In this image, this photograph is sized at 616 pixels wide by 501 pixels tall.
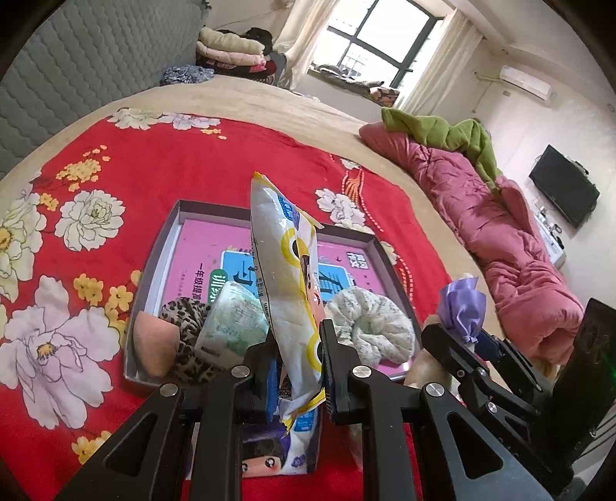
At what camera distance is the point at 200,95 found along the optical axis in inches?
26.40

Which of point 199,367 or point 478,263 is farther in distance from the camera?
point 478,263

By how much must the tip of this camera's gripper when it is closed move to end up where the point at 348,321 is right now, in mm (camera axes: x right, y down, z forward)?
(47, 25, 110)

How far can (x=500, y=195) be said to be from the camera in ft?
2.356

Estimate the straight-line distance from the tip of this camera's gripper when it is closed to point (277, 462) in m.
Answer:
0.117

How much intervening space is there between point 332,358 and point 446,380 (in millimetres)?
93

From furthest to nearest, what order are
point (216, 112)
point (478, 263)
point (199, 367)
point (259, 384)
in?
point (478, 263), point (216, 112), point (199, 367), point (259, 384)

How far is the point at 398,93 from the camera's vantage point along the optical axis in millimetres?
2222

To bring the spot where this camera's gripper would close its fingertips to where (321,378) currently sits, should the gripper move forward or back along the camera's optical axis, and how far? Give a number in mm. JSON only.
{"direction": "back", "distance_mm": 41}

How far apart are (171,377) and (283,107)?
3.584 ft

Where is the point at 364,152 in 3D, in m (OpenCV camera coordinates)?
(0.241, -0.442, 0.846)

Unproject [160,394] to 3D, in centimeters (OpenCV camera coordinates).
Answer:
(-4.9, 4.5, 6.2)

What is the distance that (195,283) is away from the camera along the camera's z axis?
231 millimetres

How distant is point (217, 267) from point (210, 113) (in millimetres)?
560

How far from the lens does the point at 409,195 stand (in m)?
0.721

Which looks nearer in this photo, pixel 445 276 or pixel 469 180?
pixel 445 276

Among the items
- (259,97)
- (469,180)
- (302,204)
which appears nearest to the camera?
(302,204)

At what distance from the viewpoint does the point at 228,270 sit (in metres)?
0.259

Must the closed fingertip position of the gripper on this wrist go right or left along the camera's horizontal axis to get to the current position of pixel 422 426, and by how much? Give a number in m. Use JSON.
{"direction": "right", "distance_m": 0.039}

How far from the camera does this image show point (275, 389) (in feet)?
0.263

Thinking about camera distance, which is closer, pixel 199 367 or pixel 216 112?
pixel 199 367

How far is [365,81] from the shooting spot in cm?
220.3

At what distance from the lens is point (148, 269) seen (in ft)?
0.624

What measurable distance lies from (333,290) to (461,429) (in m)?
0.250

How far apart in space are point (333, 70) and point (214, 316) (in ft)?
10.126

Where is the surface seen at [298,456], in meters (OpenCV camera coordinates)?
(-0.004, 0.157, 0.148)

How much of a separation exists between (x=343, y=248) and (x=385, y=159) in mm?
777
